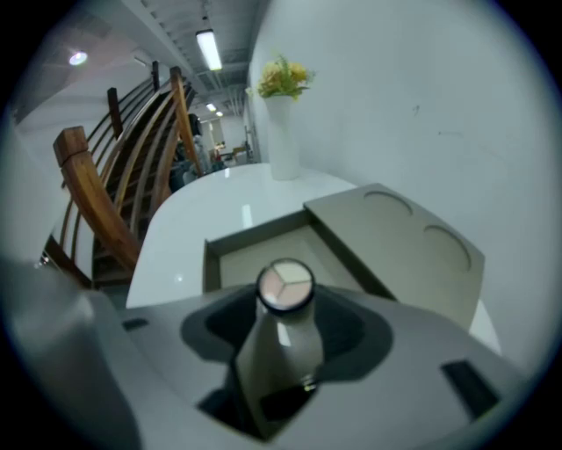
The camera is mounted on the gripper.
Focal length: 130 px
<question>Say the depth of the makeup @ [284, 292]. No need to be exact.</question>
<answer>roughly 105 mm</answer>
<question>From the camera's point of view, which is nearer: the point at [390, 283] or the box @ [250, 260]?</question>
<answer>the point at [390, 283]</answer>
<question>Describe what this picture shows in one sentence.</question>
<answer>A gripper is over a table with an open box and a vase of flowers on it, next to a staircase with wooden railings in an indoor space.</answer>
<question>Taking the point at [240, 301] as the closer one, how much farther is the point at [373, 196]? No need to be exact.</question>
<answer>roughly 115 mm</answer>
<question>Work out how far the point at [183, 235] is from the camera's viewpoint. No need to be exact.</question>
<answer>roughly 233 mm</answer>
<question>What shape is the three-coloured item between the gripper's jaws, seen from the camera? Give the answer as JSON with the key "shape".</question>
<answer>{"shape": "round"}</answer>
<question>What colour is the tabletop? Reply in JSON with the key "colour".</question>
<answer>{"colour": "white"}</answer>
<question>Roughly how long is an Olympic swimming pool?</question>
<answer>50 metres</answer>
